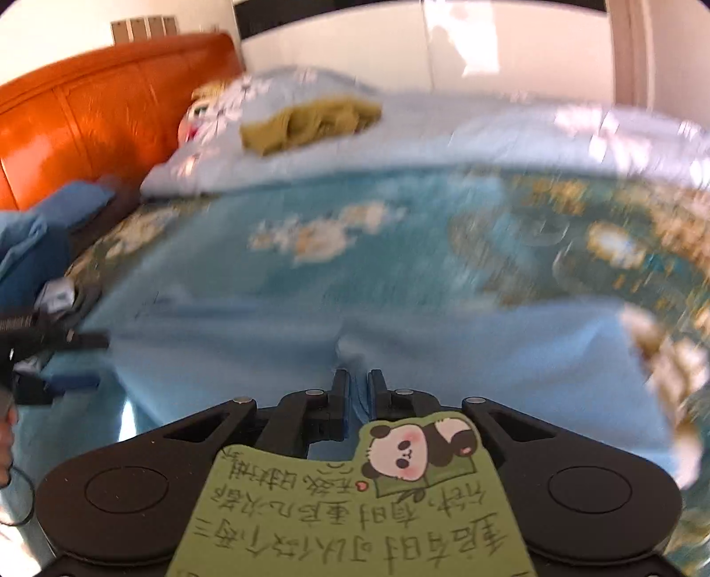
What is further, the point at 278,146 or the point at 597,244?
the point at 278,146

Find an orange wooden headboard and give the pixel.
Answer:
(98, 115)

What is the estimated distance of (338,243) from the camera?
39.7 centimetres

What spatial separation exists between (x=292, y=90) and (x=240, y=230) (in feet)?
2.831

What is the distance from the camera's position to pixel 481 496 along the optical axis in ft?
0.151

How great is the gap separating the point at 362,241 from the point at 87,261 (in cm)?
66.1

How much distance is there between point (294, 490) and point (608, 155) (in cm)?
63.2

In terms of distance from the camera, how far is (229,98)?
0.922 meters

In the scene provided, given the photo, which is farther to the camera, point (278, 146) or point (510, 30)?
point (510, 30)

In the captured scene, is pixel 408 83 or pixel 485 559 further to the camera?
pixel 408 83

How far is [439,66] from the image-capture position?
1.359 meters

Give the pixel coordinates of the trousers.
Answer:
[311, 351]

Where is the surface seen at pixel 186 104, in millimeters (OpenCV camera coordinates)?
(-722, -794, 1055)

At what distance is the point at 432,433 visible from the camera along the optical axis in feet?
0.204

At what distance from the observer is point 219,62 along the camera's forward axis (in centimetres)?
120.7

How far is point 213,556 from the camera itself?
34 mm

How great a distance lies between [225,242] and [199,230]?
0.362 feet

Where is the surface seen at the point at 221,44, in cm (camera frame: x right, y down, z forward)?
(-71.1, -127.9, 120.4)

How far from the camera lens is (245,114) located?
0.880 meters
